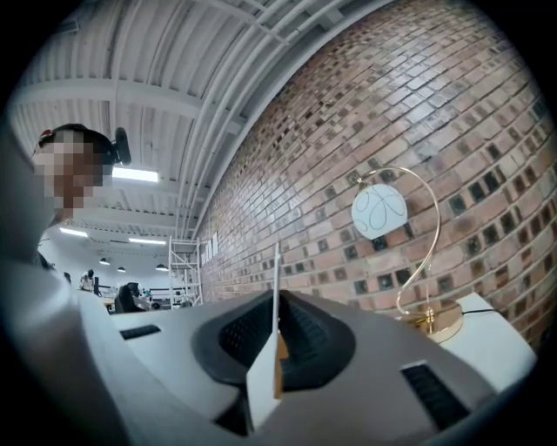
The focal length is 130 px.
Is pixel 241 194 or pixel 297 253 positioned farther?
pixel 241 194

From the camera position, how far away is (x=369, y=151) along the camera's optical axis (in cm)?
38.1

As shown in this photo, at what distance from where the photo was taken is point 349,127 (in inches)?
17.30

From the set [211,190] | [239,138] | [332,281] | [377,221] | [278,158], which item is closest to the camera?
[377,221]

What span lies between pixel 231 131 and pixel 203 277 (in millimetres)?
2560

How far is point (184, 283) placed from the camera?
2258mm

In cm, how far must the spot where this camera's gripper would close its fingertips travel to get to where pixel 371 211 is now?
25.5

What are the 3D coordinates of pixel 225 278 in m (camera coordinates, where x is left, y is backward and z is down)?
(0.547, -1.269, 0.605)

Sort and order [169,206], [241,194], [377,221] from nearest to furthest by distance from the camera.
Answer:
[377,221]
[241,194]
[169,206]

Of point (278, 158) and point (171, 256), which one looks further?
point (171, 256)

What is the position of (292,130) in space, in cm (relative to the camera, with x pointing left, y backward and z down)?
(-9.4, -71.0, -55.9)

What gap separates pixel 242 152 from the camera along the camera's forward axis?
4.266 ft

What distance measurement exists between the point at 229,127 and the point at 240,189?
3.129ft

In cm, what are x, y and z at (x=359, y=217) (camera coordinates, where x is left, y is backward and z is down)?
(-18.7, -27.3, -0.9)

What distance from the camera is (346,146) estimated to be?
1.476ft

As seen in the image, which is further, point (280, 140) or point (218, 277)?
point (218, 277)

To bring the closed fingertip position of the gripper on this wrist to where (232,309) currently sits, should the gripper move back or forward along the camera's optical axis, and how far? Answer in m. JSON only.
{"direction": "back", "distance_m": 0.039}

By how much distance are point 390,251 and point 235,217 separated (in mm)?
1151

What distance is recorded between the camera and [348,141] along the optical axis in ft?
1.458

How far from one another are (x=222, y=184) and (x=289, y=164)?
4.341 feet

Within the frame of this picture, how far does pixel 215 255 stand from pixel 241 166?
1.176 m

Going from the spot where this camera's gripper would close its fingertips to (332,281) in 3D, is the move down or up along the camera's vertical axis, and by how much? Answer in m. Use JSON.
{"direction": "down", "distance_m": 0.177}

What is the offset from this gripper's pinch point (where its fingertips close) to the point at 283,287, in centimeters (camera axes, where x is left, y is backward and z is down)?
(-3.6, -53.4, 29.1)

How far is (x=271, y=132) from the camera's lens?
88.7cm

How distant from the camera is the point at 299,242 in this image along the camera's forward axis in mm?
593

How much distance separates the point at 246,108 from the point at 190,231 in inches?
149.28

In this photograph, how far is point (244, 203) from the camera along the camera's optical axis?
1.070 meters
